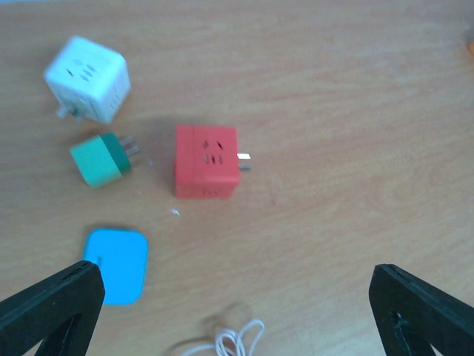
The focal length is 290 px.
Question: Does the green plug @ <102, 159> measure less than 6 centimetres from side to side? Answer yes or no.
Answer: Yes.

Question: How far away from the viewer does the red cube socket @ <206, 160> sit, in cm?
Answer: Roughly 27.1 centimetres.

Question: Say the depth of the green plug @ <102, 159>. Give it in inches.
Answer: Roughly 11.1 inches.

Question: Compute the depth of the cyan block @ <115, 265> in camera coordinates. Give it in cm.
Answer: Roughly 26.2 centimetres.

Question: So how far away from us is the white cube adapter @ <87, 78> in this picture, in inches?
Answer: Roughly 10.8 inches.

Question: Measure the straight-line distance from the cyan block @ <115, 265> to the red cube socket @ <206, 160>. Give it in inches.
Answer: Roughly 5.0 inches.

